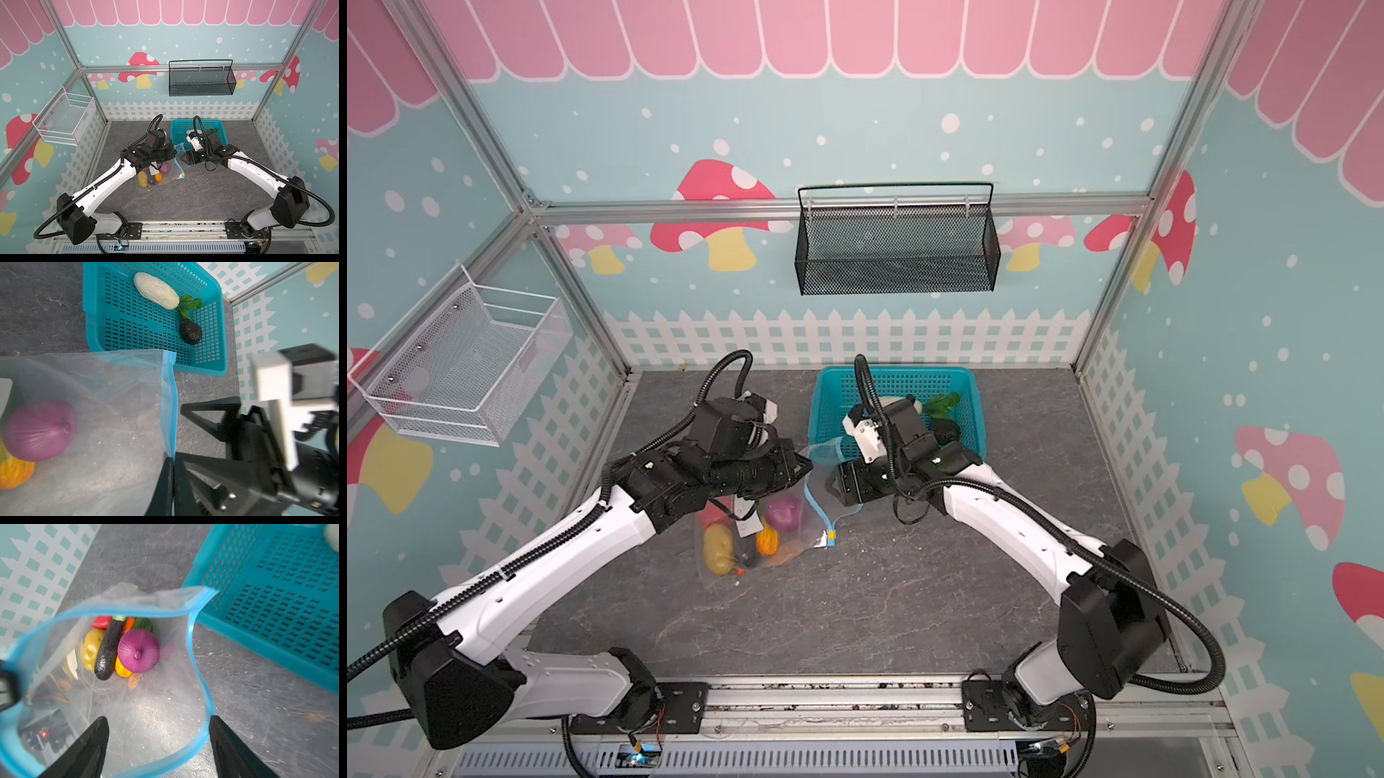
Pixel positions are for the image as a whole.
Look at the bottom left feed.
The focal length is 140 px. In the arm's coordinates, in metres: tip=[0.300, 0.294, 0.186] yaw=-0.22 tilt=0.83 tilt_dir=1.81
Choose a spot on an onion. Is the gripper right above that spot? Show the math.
Onion: at (137, 650)
Where the gripper would land: (201, 700)
Gap right in the picture ≈ -0.080 m
Gap up in the picture ≈ 0.075 m
Picture right, in the arm's axes = (cos(yaw), sin(yaw)) = (cos(-0.22), sin(-0.22)) = (0.976, -0.218)
Picture up, in the arm's axes = (-sin(yaw), cos(yaw)) = (0.218, 0.976)
Move = gap right * picture right + gap up * picture up = -0.080 * (0.976, -0.218) + 0.075 * (0.218, 0.976) = (-0.062, 0.091) m
Goal = tip + move = (0.300, 0.294) + (-0.062, 0.091) = (0.238, 0.385) m
Length of the move = sqrt((-0.062)^2 + 0.091^2) = 0.110 m
Lined up (within 0.02 m)? 0.110 >= 0.02, so no
